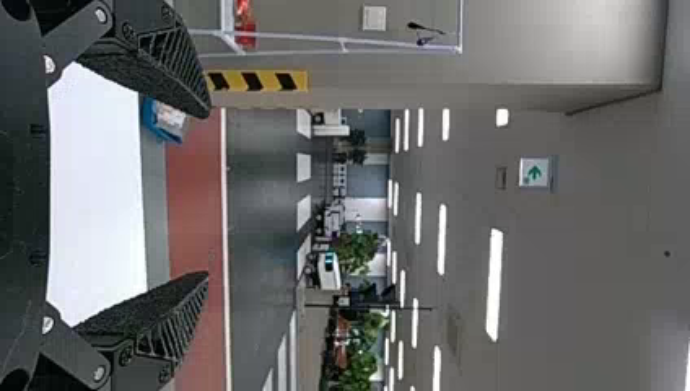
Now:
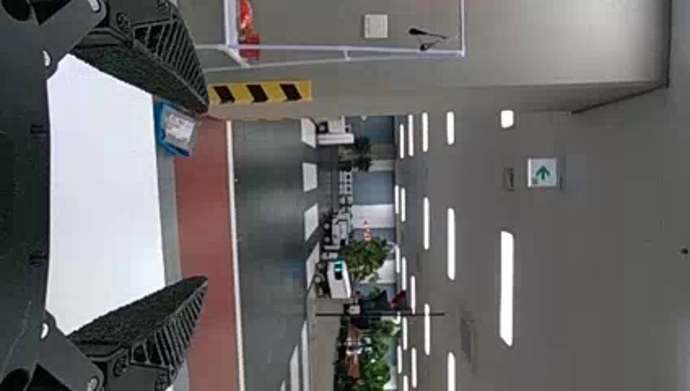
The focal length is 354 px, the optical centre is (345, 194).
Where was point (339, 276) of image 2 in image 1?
[329, 267]
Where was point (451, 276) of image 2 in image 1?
[441, 271]
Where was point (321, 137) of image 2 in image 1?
[316, 128]
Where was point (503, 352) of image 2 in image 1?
[489, 348]
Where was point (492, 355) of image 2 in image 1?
[478, 350]
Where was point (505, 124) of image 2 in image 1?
[500, 123]
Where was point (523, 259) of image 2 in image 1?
[512, 257]
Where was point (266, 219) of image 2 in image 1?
[258, 208]
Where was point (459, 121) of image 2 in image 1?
[455, 118]
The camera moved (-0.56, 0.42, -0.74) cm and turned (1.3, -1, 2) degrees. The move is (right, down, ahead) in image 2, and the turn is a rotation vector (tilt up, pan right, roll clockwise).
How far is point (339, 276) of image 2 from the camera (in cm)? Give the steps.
Same point in image 1: (329, 267)
Lens distortion: small
Without the rotation = (329, 267) rotated by (-1.3, 1, -2) degrees = (338, 276)
Parallax in x = 338 - 339 = -1 px, too small to triangulate
Depth by eye ≈ 733.1 cm
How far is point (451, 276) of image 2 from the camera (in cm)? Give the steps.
Same point in image 1: (441, 271)
Lens distortion: small
Without the rotation = (441, 271) rotated by (-1.3, 1, -2) degrees = (451, 276)
Parallax in x = 451 - 451 = 0 px, too small to triangulate
Depth by eye ≈ 635.9 cm
